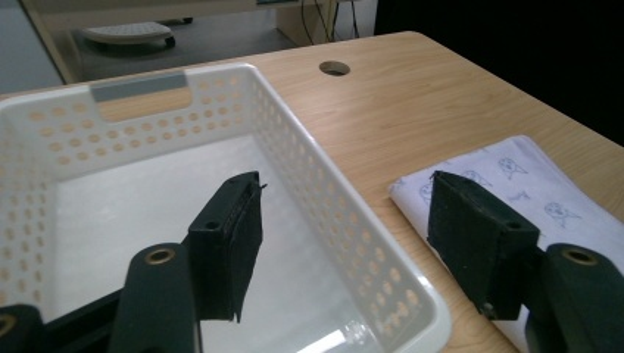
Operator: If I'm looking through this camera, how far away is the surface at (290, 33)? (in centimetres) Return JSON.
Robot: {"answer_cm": 190.7}
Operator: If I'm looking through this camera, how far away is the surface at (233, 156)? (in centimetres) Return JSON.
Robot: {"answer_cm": 34.0}
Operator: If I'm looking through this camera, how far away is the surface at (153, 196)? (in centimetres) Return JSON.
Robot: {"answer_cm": 29.5}
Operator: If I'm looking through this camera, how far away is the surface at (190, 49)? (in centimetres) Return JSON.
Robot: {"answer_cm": 173.7}
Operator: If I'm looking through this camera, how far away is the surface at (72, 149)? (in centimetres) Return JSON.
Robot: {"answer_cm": 28.7}
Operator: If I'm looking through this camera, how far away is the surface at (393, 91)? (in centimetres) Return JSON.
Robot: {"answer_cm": 46.5}
